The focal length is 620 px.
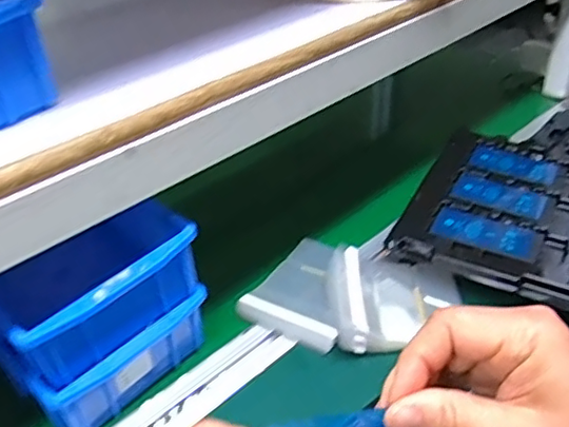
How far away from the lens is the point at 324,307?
551 millimetres

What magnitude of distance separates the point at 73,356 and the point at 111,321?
3.2cm

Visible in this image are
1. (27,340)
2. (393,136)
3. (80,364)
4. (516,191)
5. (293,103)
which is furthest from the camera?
(393,136)

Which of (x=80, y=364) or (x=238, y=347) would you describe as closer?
(x=80, y=364)

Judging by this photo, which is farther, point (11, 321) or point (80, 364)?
point (11, 321)

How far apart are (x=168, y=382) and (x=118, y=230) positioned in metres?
0.13

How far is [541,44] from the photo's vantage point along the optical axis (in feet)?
2.72

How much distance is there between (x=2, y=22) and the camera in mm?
332

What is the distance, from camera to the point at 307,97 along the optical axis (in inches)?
19.02

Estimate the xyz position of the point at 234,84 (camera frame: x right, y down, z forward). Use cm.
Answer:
(-3.1, -8.2, 40.8)

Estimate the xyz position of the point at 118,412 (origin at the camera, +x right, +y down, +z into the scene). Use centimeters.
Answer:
(-12.0, 14.7, 46.8)

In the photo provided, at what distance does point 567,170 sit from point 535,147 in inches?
1.95

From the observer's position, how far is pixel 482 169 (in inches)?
25.16

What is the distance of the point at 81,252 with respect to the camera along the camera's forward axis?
1.696 ft

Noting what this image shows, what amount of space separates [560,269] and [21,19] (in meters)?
0.44

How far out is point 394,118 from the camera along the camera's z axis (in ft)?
3.55

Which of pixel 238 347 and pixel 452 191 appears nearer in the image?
pixel 238 347

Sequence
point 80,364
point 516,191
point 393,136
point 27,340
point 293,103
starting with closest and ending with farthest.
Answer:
point 27,340 → point 80,364 → point 293,103 → point 516,191 → point 393,136

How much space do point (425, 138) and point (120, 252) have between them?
67.5 cm

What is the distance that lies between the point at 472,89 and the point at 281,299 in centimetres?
57.2

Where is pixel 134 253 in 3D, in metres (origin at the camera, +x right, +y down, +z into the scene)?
(-0.122, 0.034, 0.531)

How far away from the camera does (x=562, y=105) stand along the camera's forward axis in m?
0.81

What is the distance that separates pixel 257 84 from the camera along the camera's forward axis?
0.42 m
